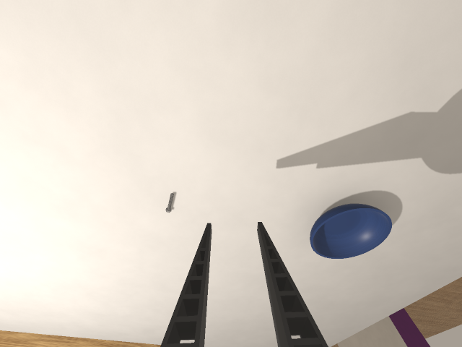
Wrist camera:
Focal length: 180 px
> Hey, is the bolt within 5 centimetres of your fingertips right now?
no
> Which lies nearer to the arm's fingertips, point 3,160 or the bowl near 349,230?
It's the bowl.
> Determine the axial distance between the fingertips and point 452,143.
Around 6.7 centimetres to go.
